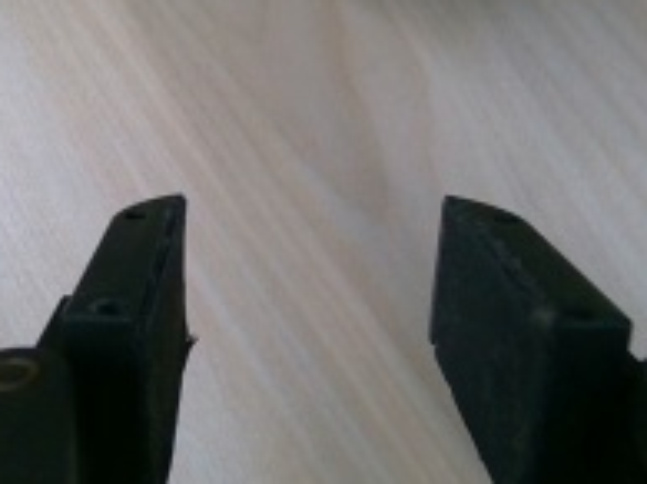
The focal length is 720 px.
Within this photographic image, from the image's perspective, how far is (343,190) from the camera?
18.7 centimetres

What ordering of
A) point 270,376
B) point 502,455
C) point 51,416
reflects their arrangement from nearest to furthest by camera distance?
point 51,416 < point 502,455 < point 270,376

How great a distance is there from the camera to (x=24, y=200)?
18.7 cm

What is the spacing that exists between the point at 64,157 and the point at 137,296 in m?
0.126

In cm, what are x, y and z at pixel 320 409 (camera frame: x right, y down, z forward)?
(-0.2, 4.2, 18.5)

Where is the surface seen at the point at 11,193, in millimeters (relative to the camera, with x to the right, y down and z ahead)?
(-85, -13, 187)

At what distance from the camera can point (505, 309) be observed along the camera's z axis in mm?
82

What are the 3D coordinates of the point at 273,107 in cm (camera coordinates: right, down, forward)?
(-1.3, -3.5, 18.8)

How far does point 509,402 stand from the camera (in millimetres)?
81

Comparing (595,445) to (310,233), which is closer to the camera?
(595,445)

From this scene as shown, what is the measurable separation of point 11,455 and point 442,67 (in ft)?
0.510

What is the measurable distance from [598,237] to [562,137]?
26 mm

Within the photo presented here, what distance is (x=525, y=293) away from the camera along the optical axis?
78 mm

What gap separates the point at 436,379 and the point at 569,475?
0.109 meters

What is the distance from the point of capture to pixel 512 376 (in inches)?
3.17

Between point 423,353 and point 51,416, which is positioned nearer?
point 51,416

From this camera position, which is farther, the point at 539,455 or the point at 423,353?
the point at 423,353

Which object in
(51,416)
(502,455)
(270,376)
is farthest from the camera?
(270,376)

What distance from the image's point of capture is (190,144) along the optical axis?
0.187 metres

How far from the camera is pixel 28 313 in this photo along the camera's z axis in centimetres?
18.6

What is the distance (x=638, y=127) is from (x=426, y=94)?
0.053 m

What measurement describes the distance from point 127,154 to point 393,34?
77mm

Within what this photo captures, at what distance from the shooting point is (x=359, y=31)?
18.8 centimetres
